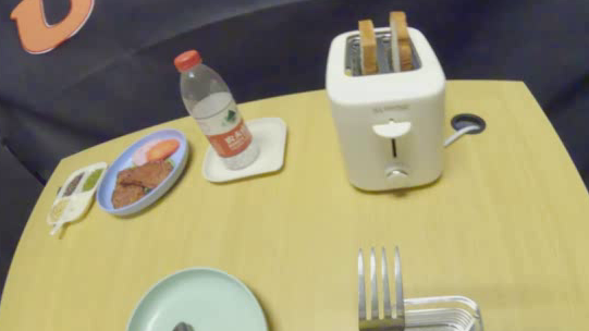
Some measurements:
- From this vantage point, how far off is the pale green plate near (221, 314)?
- Approximately 0.373 meters.
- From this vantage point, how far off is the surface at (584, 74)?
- Approximately 0.571 meters.
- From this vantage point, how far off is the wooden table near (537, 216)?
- Approximately 0.351 meters.
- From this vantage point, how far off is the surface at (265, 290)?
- Approximately 0.389 meters.
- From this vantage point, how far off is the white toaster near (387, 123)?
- Approximately 0.345 meters.
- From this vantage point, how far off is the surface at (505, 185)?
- Approximately 0.397 meters.
